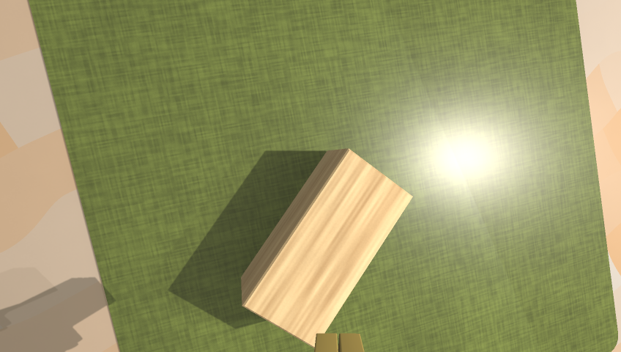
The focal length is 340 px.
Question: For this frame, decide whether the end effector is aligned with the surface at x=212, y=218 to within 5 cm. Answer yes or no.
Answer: no

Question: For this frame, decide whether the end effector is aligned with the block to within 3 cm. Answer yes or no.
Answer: yes

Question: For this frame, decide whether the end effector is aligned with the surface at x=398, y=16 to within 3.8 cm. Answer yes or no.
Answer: no

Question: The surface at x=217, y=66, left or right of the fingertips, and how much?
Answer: left: 6.5 cm

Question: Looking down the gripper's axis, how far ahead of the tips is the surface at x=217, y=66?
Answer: 13.8 cm

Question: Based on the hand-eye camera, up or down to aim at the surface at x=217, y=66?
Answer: up

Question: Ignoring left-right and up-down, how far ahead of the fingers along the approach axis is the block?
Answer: 6.4 cm

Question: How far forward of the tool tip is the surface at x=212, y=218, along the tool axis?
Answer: 9.5 cm

